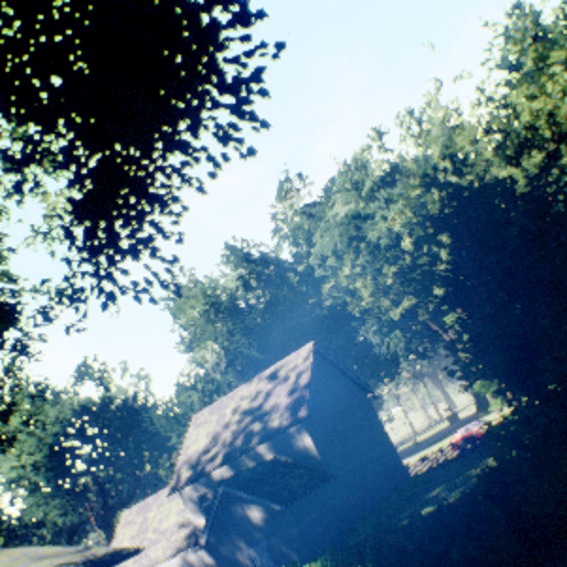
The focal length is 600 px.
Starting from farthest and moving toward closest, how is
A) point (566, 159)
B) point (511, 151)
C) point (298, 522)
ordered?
point (511, 151), point (566, 159), point (298, 522)

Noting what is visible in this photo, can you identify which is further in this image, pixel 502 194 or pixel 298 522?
pixel 298 522

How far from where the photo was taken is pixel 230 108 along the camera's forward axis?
38.1 ft

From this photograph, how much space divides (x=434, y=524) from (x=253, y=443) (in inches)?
809

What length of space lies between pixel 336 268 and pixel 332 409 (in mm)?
39851

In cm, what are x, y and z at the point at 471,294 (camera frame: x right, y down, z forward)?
(437, 31, 1385)

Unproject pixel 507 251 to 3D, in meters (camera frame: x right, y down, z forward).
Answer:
(4.95, -0.65, 13.22)

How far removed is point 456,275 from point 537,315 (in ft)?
6.92

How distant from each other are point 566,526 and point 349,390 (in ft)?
88.2

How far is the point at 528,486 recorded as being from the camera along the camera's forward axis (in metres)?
14.3

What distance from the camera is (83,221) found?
15087mm

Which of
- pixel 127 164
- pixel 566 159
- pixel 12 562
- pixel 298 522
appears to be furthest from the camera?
pixel 566 159

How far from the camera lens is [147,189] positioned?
14266mm

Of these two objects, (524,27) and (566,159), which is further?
(524,27)

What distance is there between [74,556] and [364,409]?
90.9 ft

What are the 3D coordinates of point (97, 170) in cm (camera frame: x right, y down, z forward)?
(-438, -260, 1454)

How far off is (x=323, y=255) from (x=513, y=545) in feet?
223

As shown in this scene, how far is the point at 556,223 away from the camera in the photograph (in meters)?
13.4

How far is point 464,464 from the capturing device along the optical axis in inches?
1512

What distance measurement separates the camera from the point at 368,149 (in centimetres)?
3874

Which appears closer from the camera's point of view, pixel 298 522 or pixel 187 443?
pixel 298 522

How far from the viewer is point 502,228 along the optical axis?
517 inches

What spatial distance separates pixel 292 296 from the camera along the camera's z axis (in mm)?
79456
